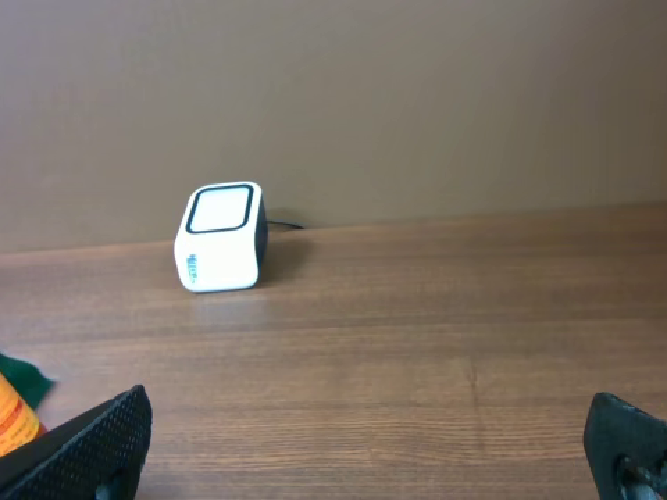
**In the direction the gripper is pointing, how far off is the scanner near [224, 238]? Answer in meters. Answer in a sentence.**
Along where the gripper points, the separation between its tips and the scanner near [224, 238] is 0.375m.

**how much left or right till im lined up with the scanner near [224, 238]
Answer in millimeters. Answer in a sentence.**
To line the gripper up with the scanner near [224, 238], it needs to move 158mm to the left.

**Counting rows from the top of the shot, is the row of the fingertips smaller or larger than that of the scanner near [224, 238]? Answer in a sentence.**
The row number is larger for the fingertips.

